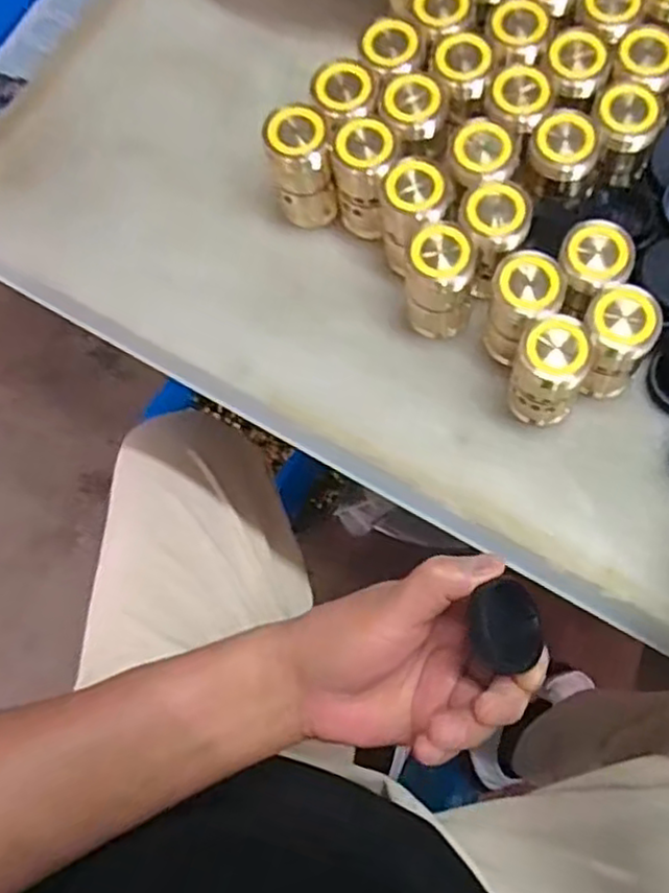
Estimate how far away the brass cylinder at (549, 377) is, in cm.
39.3
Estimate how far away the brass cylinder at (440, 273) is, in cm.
40.8
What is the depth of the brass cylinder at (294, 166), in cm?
42.6
